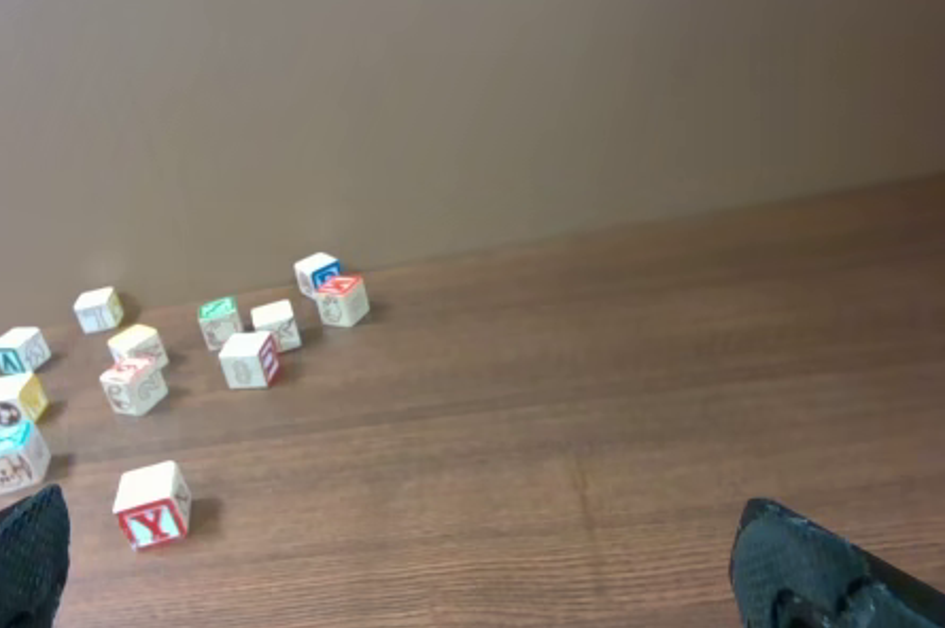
Confirm or deny: the cube at x=149, y=506 is wider than 7 centimeters.

nope

